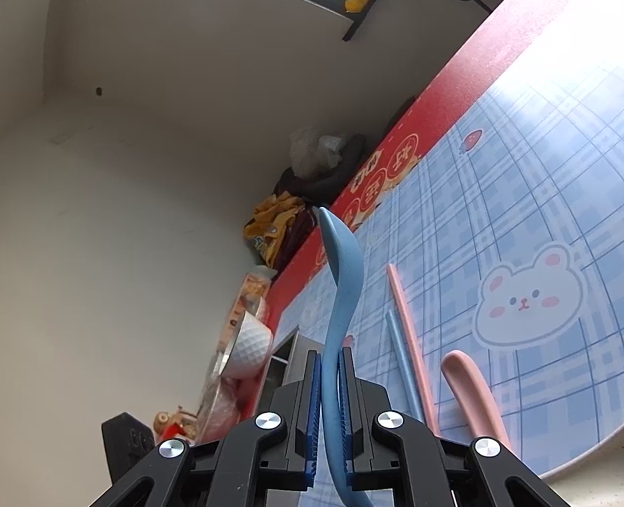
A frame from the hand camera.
1. Can you tell me which is farther away, pixel 423,107 or pixel 173,123?
a) pixel 423,107
b) pixel 173,123
b
2. What depth does the camera see pixel 253,172 at?
a) 0.59 m
b) 2.32 m
c) 1.46 m
d) 0.93 m
c
3. depth from camera for pixel 420,332
a) 0.19 m
b) 0.10 m
a
4. Could you estimate how far pixel 178,83 is from the camera?
a) 0.62 m
b) 1.22 m
c) 2.41 m
b
5. From this vantage point, how far off is pixel 304,194?
a) 1.97 m
b) 1.12 m
c) 3.48 m
b
6. Estimate the camera's range to pixel 132,115.
a) 2.17 m
b) 1.35 m
b
7. How distant is pixel 132,115 from pixel 253,172?
a) 0.32 m
b) 0.20 m
c) 0.50 m
d) 0.78 m
d
